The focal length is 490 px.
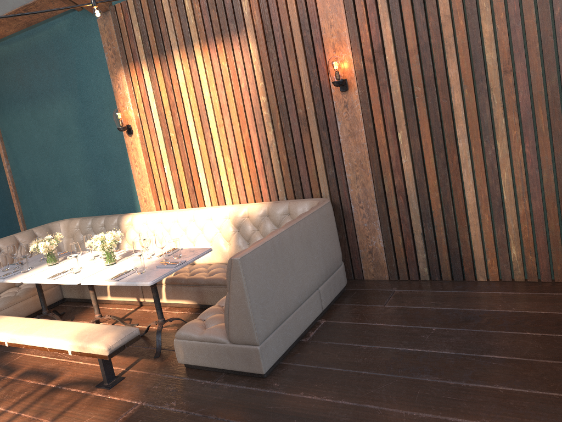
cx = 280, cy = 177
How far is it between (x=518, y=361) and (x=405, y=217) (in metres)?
1.64

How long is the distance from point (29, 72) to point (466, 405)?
252 inches

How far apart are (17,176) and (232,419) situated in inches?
226

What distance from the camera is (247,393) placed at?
10.2ft

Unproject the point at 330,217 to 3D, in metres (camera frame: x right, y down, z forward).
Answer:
(0.44, 0.35, 4.32)

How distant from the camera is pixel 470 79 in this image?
384 cm

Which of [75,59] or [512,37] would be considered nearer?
[512,37]

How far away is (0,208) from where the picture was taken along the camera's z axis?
704 centimetres

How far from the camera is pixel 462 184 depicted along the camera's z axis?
160 inches

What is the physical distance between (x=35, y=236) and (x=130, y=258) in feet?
7.97

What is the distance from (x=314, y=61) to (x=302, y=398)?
112 inches

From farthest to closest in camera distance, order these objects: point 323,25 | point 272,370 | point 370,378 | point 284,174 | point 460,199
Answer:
point 284,174 → point 323,25 → point 460,199 → point 272,370 → point 370,378

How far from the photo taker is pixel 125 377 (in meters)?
3.63

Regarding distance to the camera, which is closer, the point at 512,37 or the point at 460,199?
the point at 512,37

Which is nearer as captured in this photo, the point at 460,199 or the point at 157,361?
the point at 157,361

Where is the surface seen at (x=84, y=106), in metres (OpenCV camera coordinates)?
(-2.47, -0.90, 6.12)

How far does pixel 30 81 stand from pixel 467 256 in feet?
19.2

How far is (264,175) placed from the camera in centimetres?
496

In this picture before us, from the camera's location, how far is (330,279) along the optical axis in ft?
13.7

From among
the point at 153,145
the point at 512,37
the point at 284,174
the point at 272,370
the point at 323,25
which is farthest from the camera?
the point at 153,145

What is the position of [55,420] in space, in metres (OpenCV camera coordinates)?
(-1.50, 1.61, 3.23)

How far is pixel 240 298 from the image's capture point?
317 cm

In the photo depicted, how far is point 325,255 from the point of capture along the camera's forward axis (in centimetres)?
415
